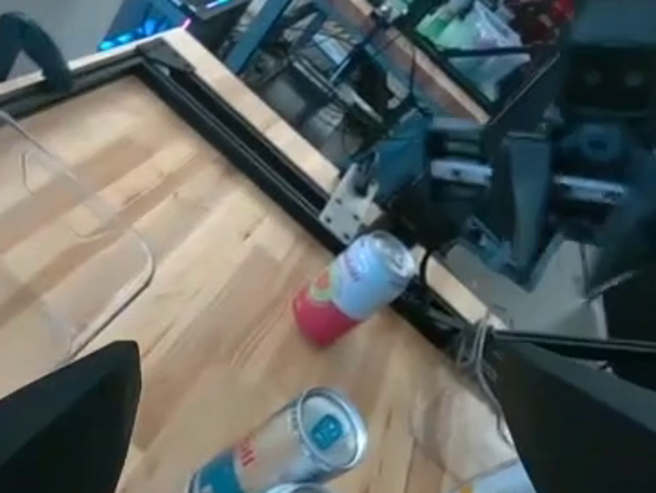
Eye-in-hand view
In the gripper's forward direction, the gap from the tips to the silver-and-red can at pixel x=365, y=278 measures 41.0 cm.
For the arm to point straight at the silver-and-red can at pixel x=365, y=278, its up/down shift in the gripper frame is 13.9 cm down.
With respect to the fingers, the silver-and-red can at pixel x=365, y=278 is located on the right.
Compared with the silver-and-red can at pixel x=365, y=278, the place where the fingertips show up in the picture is lower.
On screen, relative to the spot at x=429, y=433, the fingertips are higher.
